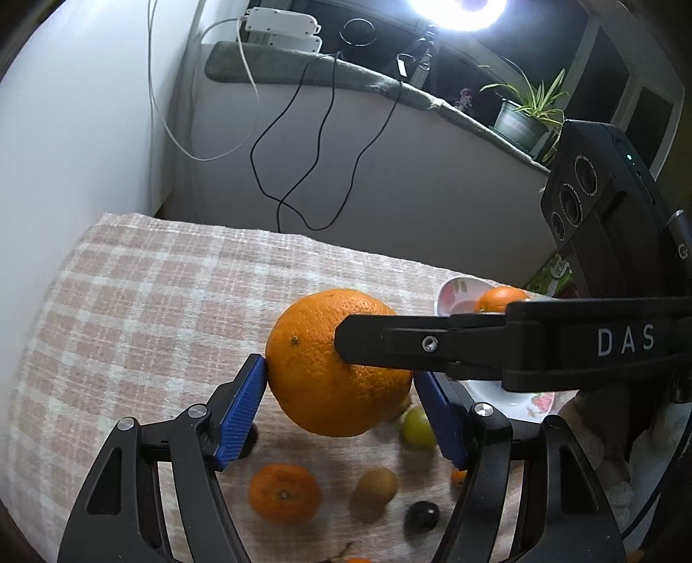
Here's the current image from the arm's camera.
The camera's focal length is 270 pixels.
| camera range to the checked cloth at (x=151, y=295) | 17.5 cm. |
| lens-to-large round pebbly-skinned orange at (x=337, y=364) distance | 10.3 cm. |
| the surface at (x=268, y=237) depth estimate | 26.3 cm. |
| the checked cloth at (x=151, y=295)–the surface at (x=395, y=121) distance | 47.4 cm. |
| camera depth of the surface at (x=285, y=160) | 44.8 cm. |
| the surface at (x=397, y=175) vs the surface at (x=354, y=260) nearer camera | The surface at (x=354, y=260). |
| estimated depth of the surface at (x=142, y=266) | 18.7 cm. |
